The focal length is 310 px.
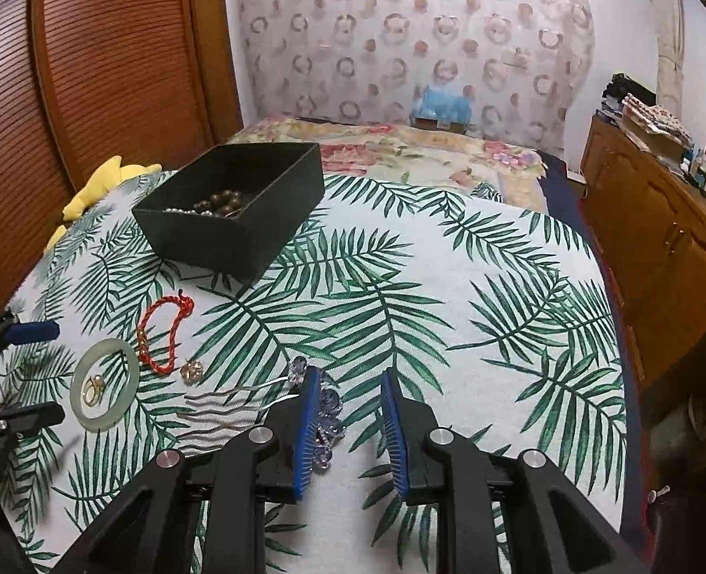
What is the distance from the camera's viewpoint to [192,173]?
10.49 inches

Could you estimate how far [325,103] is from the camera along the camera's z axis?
6.163ft

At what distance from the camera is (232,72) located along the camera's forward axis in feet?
5.90

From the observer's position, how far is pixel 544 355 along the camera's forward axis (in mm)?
163

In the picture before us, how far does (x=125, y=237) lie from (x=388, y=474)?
0.36 meters

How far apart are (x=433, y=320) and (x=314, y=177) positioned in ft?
0.54

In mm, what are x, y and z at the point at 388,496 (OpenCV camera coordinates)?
(17, 97, 118)

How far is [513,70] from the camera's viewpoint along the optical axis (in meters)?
1.32

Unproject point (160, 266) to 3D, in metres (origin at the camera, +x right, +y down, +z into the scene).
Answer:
(-0.175, -0.021, 0.242)

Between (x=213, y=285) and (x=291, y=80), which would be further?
(x=291, y=80)

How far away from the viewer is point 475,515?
0.05m

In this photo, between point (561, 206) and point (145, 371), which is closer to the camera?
point (145, 371)

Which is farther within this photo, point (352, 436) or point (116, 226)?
point (116, 226)

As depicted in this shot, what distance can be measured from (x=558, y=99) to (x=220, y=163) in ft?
6.58

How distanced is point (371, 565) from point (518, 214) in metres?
0.30

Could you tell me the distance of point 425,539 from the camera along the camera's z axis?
10.2cm

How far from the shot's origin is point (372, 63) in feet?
5.21
